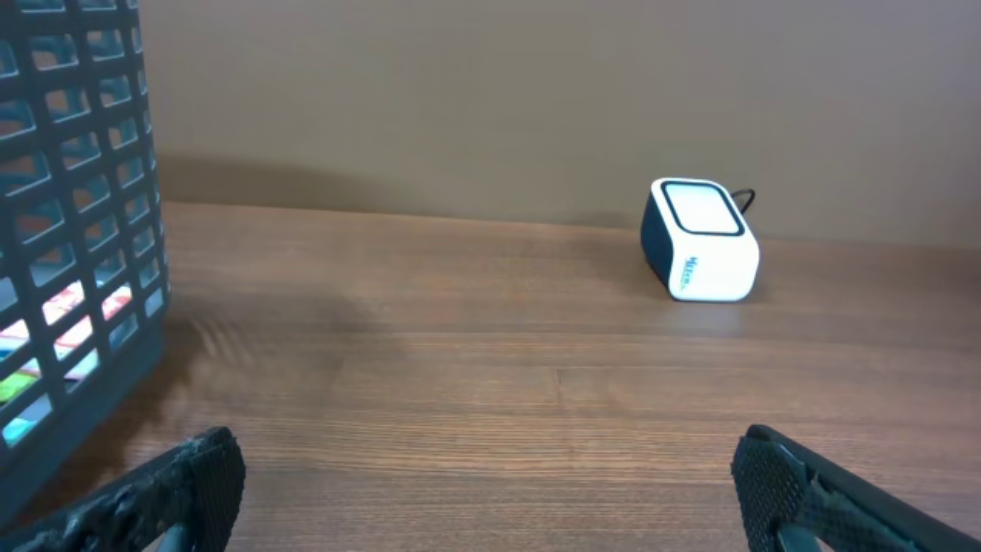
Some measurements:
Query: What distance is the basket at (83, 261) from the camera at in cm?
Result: 26.2
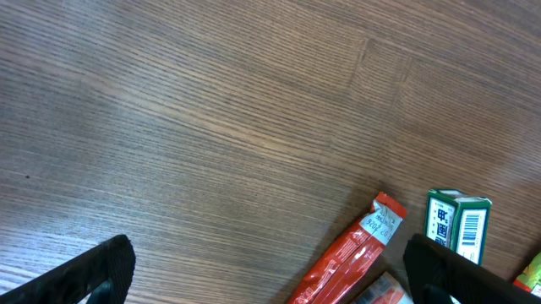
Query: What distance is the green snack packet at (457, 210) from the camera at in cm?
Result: 18.6
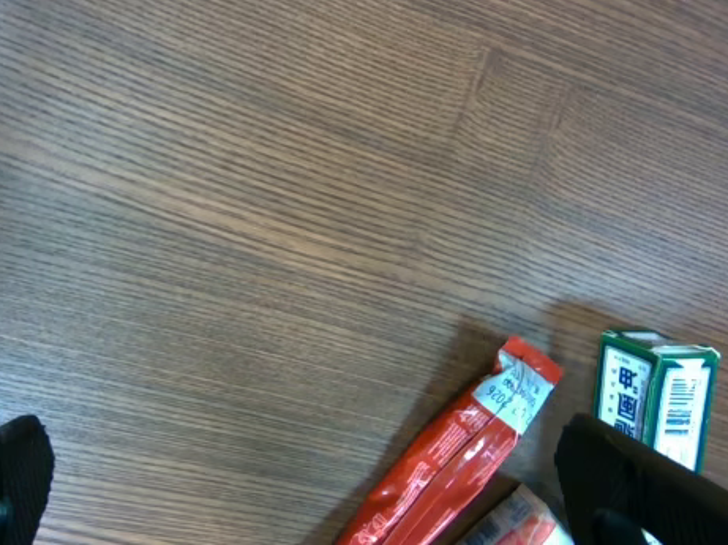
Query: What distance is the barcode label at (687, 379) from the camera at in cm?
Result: 18.6
